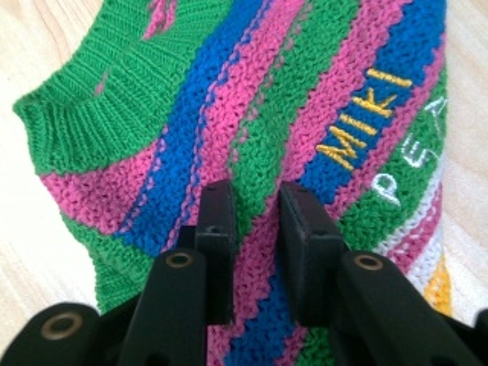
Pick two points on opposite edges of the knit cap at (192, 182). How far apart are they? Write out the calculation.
True span ≈ 11.7 cm
Edges: (43, 182), (439, 182)
Span in the image = 439 - 43 = 396 px
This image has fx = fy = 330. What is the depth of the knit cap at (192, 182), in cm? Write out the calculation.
Distance from the camera = focal length × true span / span in the image = 330 × 11.7 / 396 = 9.7 cm
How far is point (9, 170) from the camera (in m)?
0.132
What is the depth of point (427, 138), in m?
0.095
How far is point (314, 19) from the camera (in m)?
0.099
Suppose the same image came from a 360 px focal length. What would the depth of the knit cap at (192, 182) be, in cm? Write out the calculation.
Distance from the camera = focal length × true span / span in the image = 360 × 11.7 / 396 = 10.6 cm
